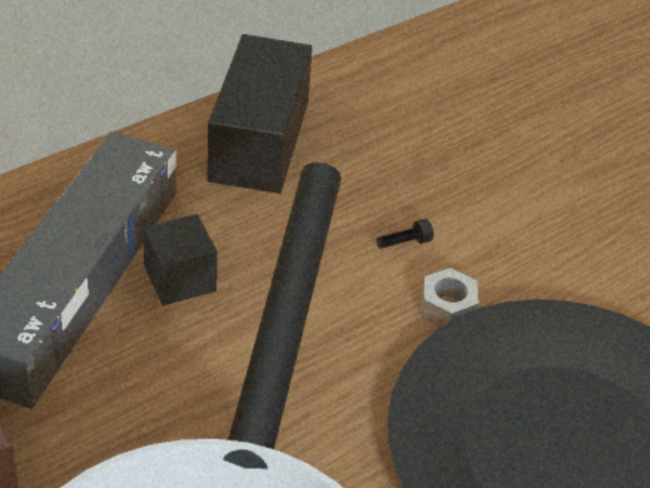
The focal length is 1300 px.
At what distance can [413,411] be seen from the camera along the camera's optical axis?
71.9 cm

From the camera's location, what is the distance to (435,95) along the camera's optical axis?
0.94m

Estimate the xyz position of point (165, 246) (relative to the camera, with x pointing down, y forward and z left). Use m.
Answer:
(0.002, 0.766, 0.093)

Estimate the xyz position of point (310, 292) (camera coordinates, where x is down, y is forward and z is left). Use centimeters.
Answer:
(2.4, 65.2, 0.7)

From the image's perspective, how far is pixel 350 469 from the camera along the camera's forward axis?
70.5cm

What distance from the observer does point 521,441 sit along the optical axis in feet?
2.36

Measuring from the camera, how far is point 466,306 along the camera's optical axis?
30.39 inches

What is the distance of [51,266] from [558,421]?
0.30 meters

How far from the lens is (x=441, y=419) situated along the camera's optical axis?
0.72 m

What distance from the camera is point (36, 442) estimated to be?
70.5 centimetres

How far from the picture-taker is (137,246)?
805mm

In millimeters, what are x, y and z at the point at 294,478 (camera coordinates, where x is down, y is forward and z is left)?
(106, 596, 14)

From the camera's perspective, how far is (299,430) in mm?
721
